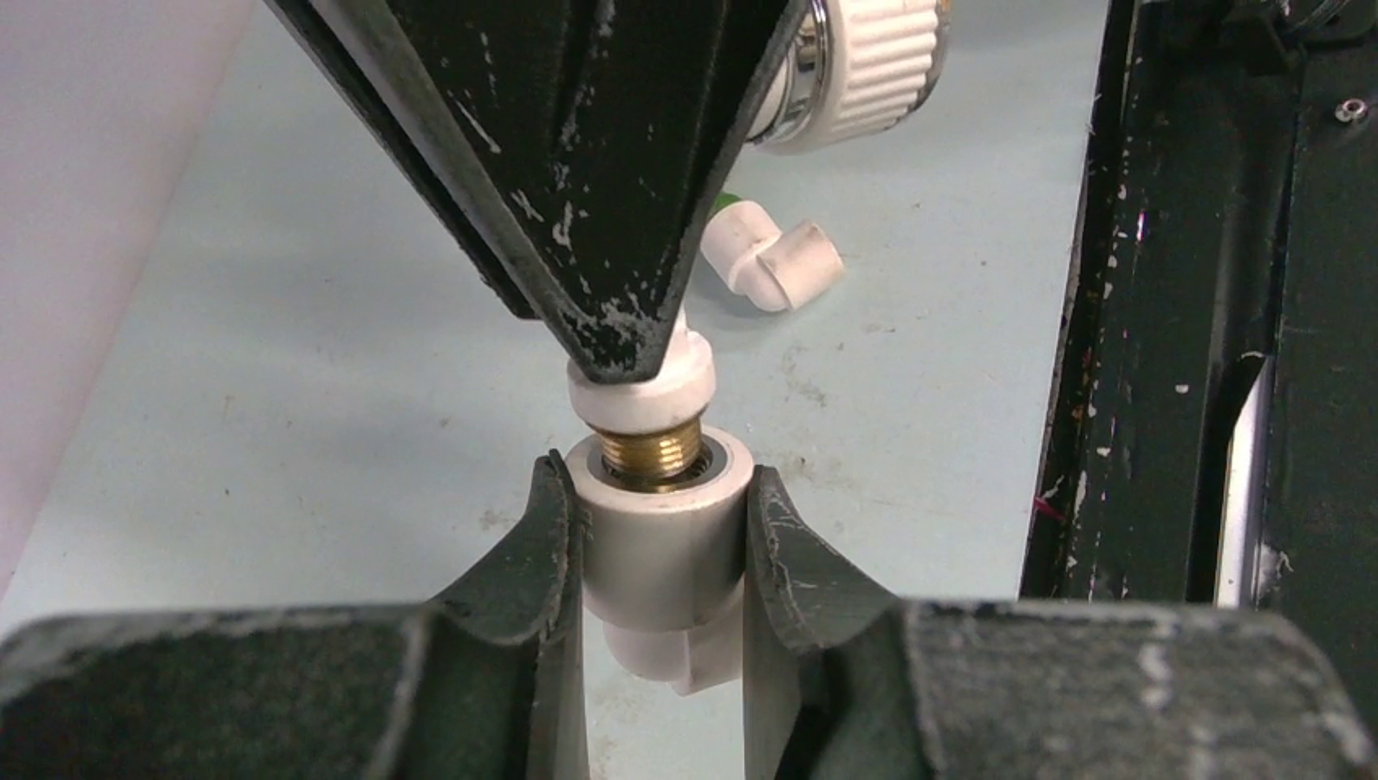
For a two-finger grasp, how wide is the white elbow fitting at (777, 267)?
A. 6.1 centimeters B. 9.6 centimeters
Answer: A
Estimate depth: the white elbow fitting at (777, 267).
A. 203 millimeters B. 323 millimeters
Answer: B
